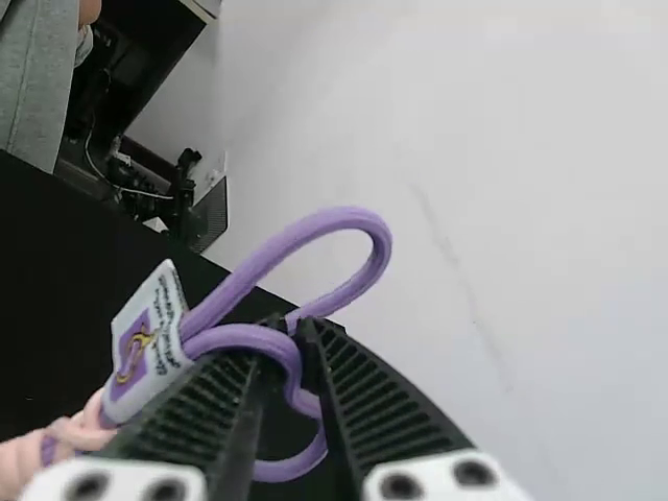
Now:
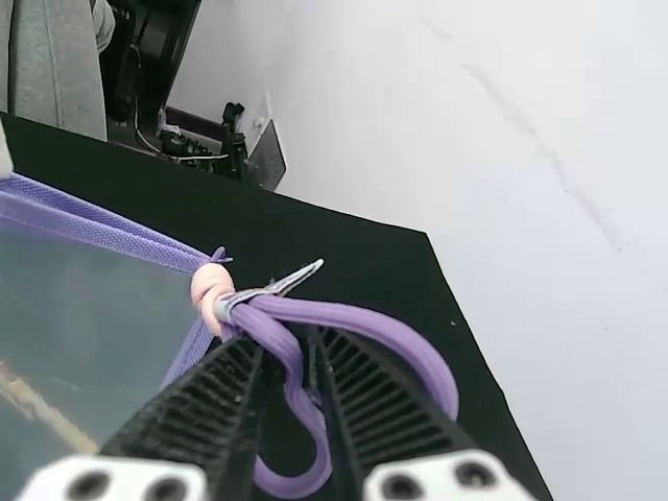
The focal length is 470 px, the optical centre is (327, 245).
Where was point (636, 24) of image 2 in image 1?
[555, 196]
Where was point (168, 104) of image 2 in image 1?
[126, 134]
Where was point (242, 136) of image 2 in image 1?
[193, 183]
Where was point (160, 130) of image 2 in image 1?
[110, 157]
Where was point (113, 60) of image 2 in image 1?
[81, 76]
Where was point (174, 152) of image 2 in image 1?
[119, 182]
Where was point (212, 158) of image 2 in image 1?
[156, 196]
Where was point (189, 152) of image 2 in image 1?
[134, 185]
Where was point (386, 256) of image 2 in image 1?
hidden
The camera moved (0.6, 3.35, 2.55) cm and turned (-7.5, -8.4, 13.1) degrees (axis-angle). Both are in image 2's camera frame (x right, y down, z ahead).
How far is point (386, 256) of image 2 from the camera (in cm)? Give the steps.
In image 1: hidden, so can't triangulate
Depth ≈ 67.5 cm
